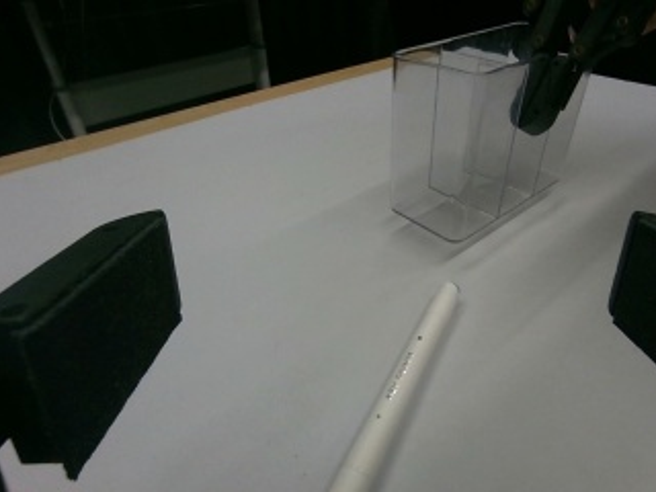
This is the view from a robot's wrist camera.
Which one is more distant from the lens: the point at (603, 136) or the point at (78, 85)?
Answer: the point at (78, 85)
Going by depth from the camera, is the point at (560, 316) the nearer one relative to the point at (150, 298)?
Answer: no
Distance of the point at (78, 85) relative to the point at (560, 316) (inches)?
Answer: roughly 69.4 in
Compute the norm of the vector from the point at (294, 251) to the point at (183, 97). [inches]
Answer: roughly 67.0 in
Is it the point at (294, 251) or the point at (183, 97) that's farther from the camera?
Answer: the point at (183, 97)
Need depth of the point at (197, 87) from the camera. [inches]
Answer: roughly 71.1 in
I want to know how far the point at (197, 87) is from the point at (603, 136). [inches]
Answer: roughly 65.9 in
